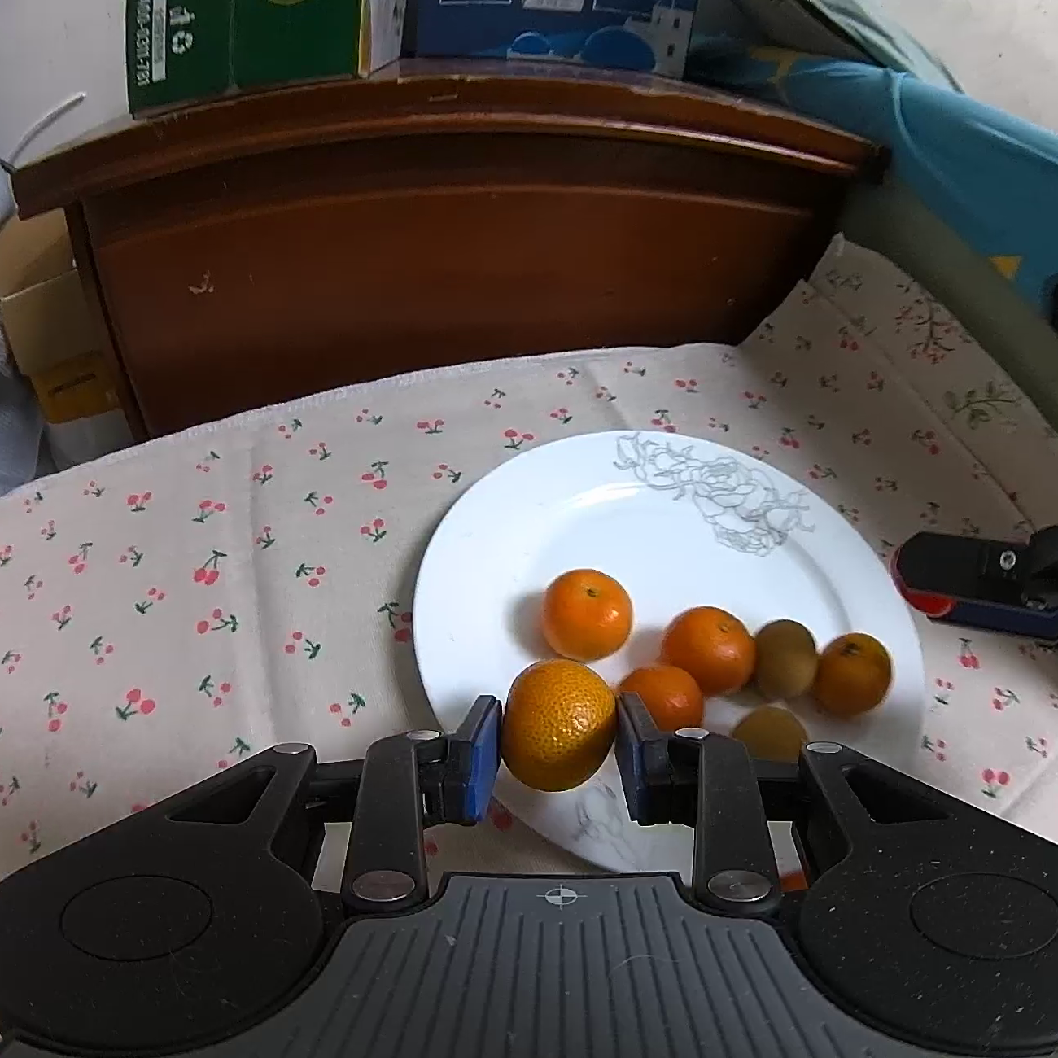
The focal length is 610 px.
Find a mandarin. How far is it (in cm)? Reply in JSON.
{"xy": [559, 723], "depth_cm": 13.5}
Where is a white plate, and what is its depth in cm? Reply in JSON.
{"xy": [497, 536], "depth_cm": 23.9}
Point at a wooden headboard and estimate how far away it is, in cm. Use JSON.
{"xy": [440, 269], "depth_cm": 29.3}
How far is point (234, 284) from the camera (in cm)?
25.7
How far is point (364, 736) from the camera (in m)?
0.19
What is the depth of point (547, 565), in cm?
24.1
